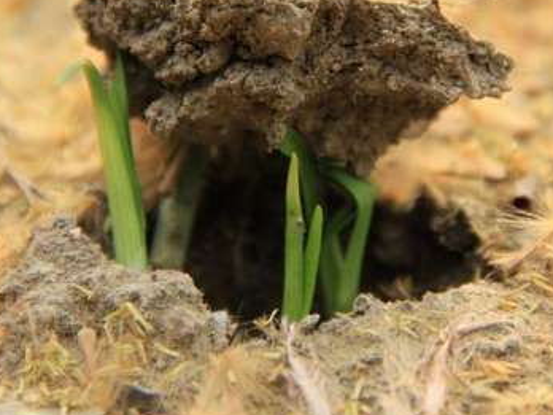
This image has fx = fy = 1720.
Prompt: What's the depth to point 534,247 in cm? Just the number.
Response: 29.7

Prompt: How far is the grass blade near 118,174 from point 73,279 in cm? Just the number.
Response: 2.2

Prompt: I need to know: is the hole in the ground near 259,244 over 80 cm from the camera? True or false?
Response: False

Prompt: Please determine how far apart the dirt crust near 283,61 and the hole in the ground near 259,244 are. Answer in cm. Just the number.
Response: 5.4

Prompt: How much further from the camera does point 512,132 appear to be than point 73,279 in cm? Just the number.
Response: 6.2

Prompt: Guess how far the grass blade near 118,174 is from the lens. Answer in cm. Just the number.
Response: 29.7

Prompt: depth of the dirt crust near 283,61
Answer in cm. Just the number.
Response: 28.1

